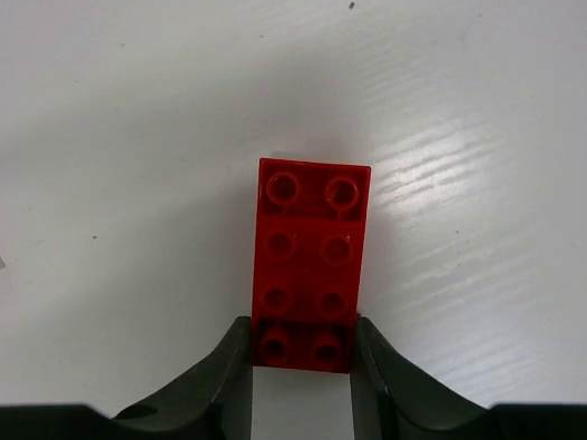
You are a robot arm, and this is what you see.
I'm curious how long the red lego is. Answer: It's 6.2 centimeters long.
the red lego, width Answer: Something like 3.1 centimeters.
